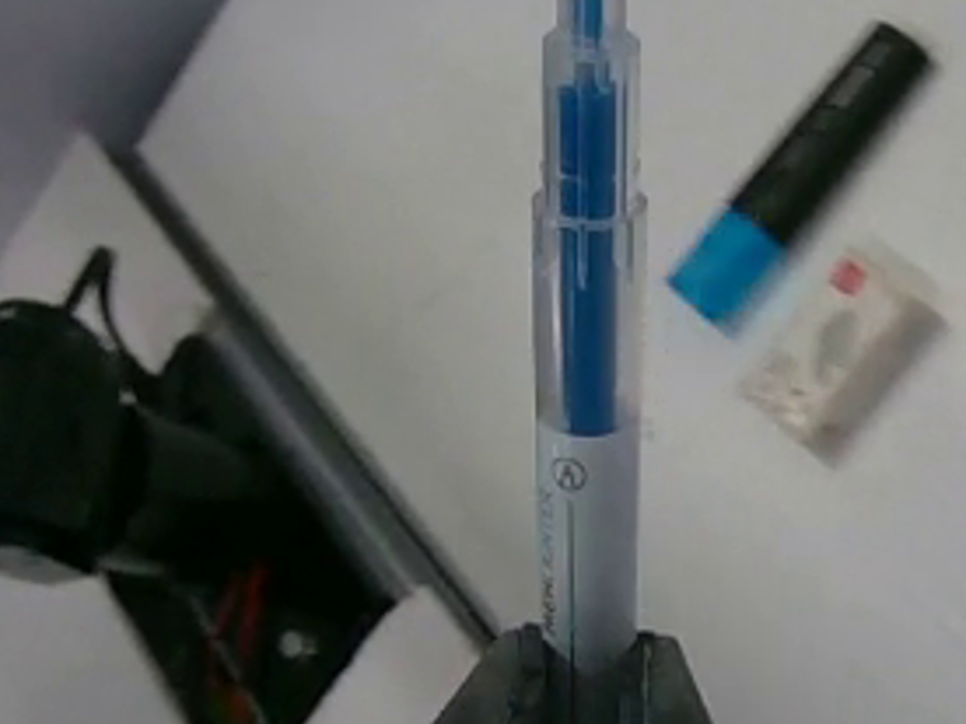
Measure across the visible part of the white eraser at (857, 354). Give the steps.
True size ≈ 3.4 cm
Edges: (800, 309), (890, 381)
Size in pixels = √((890 - 800)² + (381 - 309)²) = 115 px
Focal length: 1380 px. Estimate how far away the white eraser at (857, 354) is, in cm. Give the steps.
Distance from the camera = focal length · true size / size in pixels = 1380 · 3.4 / 115 = 40.8 cm
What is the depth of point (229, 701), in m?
0.541
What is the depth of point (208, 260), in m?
0.640
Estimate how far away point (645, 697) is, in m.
0.122
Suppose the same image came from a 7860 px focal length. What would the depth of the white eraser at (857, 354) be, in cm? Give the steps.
Distance from the camera = focal length · true size / size in pixels = 7860 · 3.4 / 115 = 232.4 cm
